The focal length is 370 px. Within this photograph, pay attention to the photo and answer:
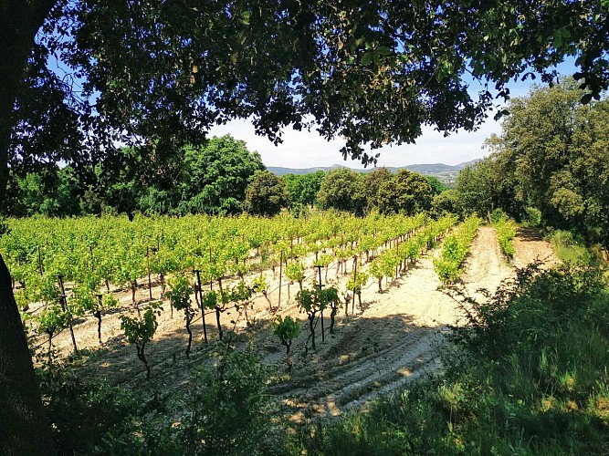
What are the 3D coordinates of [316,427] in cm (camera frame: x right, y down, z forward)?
(13, 223, 416)

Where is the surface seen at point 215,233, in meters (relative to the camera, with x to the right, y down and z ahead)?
(-4.72, 0.27, 19.83)

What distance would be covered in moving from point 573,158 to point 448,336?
17253 millimetres

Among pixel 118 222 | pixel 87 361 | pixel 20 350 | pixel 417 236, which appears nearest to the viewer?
pixel 20 350

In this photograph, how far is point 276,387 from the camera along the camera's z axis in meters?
6.04

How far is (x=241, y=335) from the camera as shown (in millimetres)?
8227

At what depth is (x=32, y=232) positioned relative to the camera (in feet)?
62.1

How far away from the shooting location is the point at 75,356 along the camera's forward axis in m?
7.17

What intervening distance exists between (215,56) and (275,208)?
110 feet

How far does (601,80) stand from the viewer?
7.22ft

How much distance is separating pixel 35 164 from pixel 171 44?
6.69 ft

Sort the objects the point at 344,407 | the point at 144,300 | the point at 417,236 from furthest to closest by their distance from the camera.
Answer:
the point at 417,236 → the point at 144,300 → the point at 344,407

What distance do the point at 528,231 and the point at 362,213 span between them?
57.3ft

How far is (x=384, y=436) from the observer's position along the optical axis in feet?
11.2

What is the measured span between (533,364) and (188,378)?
17.2 feet

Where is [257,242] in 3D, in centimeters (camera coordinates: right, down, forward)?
(-225, 68, 1798)

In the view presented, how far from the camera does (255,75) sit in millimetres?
3352

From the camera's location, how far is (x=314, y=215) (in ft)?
118

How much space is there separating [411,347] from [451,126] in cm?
522

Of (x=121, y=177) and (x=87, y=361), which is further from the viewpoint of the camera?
(x=87, y=361)

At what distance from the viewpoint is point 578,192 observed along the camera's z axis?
18.1m

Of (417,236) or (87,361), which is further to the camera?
(417,236)

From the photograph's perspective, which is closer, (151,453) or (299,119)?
(151,453)
